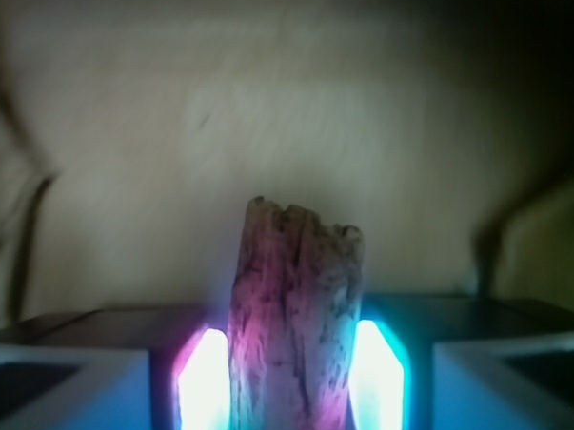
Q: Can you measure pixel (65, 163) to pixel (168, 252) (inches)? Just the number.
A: 1.4
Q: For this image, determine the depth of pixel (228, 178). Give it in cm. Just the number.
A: 7.7
